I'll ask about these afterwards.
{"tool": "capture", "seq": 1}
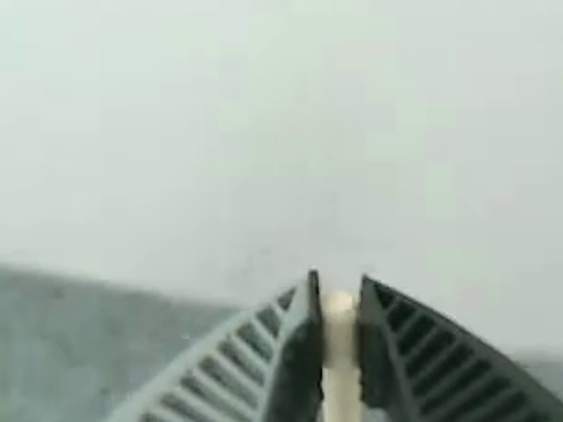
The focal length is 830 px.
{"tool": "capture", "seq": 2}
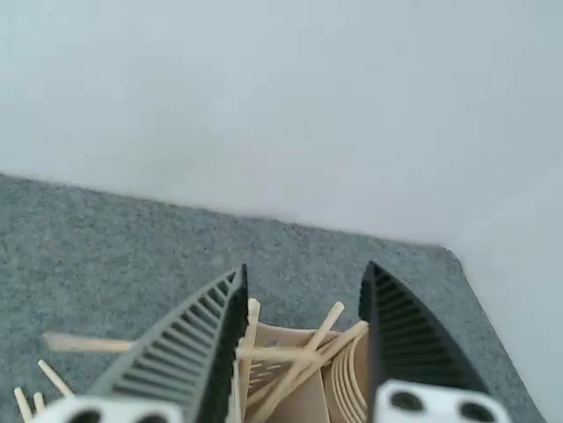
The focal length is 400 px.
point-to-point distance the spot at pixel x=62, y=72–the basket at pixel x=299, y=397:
32.7 centimeters.
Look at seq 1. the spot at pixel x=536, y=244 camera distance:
51.1 centimeters.
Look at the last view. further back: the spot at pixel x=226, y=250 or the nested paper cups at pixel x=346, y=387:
The spot at pixel x=226, y=250.
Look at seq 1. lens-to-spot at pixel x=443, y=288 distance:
53.2 centimeters.
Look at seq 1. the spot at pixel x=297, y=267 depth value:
51.7 centimeters.
